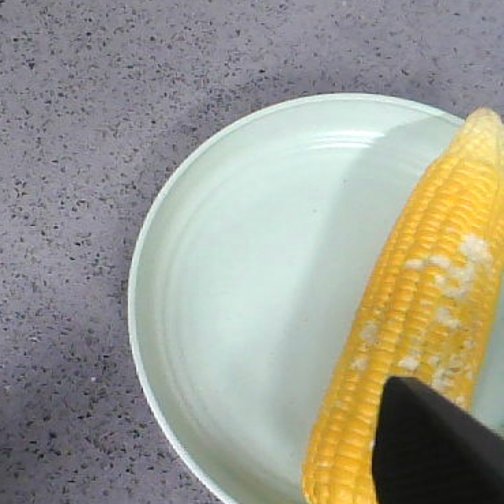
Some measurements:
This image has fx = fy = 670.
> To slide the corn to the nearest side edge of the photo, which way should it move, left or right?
Right
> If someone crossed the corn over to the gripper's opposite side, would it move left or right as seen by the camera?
Left
